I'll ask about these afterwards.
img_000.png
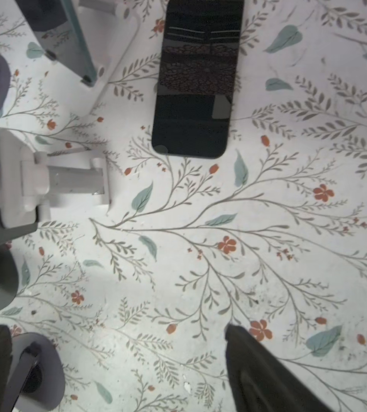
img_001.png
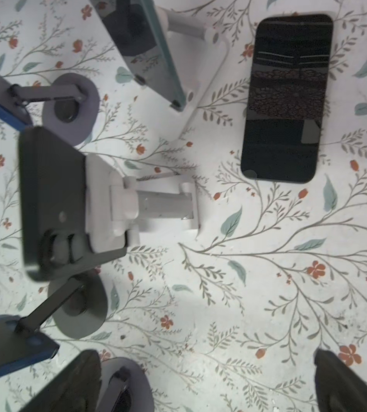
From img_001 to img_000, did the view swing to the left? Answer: no
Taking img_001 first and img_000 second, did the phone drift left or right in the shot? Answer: left
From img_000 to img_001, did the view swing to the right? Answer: no
